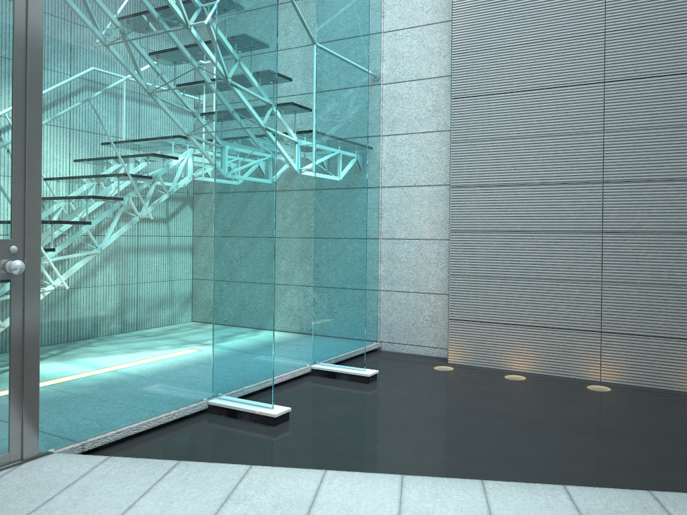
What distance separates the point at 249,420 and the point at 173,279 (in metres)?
0.76

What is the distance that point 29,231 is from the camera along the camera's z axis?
2.16 meters

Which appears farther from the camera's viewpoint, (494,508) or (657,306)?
(657,306)

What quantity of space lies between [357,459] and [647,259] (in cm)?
227

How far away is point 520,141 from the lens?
3948 mm

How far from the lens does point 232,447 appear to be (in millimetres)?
2482

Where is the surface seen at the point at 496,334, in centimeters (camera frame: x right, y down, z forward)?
(103, 66, 401)

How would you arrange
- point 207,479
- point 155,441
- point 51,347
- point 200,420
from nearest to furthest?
point 207,479
point 51,347
point 155,441
point 200,420

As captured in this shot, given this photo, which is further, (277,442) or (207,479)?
(277,442)

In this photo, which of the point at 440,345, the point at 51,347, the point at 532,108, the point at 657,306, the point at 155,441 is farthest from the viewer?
the point at 440,345

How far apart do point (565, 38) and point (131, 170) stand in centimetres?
283

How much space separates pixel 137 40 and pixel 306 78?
134 cm

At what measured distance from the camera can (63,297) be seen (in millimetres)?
2287

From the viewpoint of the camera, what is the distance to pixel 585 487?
199cm

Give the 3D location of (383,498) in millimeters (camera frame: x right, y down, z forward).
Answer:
(126, 828, 1881)

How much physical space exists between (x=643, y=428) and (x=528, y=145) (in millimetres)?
1884

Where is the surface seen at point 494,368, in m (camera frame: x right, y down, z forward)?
(1.02, 0.89, 4.03)

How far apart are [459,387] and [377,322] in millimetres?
1213

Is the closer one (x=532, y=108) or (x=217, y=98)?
(x=217, y=98)

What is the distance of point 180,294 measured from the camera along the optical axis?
2822mm

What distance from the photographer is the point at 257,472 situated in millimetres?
2075

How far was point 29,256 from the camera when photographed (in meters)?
2.16

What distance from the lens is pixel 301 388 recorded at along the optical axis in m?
3.45
